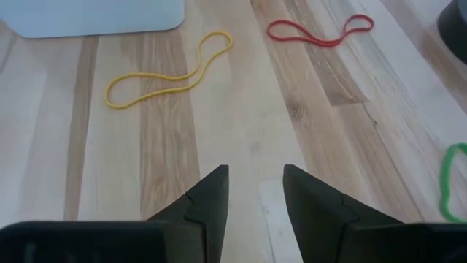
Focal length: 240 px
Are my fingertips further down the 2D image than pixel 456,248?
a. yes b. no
b.
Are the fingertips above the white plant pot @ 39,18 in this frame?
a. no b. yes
a.
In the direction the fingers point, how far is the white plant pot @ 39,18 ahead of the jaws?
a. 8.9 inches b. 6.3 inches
b.
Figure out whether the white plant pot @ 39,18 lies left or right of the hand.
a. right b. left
b.
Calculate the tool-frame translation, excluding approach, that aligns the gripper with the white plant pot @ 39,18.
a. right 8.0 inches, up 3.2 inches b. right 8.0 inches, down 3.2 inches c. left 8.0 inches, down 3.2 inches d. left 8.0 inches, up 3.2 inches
d.
